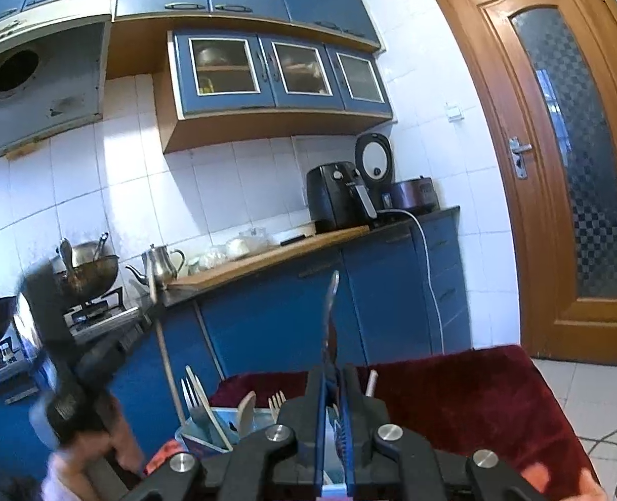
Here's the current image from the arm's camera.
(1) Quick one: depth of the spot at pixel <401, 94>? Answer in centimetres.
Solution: 145
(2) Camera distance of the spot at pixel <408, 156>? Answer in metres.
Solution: 1.53
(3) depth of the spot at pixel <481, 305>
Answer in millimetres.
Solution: 1382
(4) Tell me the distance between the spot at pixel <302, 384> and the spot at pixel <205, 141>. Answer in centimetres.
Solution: 105
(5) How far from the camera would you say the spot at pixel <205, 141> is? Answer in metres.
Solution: 1.18
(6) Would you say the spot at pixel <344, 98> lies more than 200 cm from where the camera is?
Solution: no
